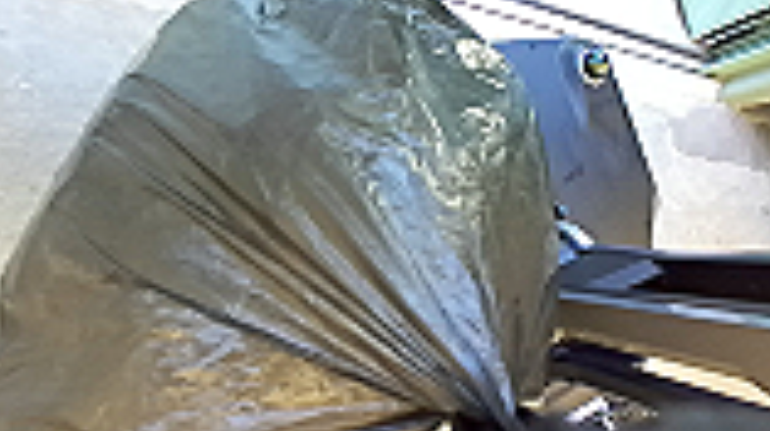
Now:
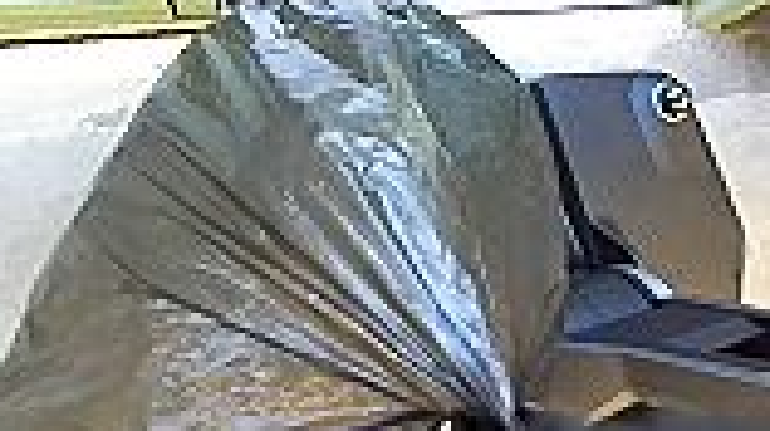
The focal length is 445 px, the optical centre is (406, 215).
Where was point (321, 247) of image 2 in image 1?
moved
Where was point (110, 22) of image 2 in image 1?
out of view
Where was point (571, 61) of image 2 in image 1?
hidden
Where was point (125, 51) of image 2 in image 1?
out of view
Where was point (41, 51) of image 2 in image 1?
out of view
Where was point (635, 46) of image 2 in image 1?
hidden
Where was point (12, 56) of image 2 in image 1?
out of view
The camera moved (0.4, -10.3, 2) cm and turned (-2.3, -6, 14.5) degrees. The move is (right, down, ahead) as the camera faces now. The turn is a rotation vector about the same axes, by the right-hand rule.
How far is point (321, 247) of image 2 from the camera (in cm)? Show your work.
Same point in image 1: it moved, so can't triangulate
Depth by eye ≈ 13.4 cm
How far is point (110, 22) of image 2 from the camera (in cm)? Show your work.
Same point in image 1: out of view, so can't triangulate
Depth by eye ≈ 66.6 cm
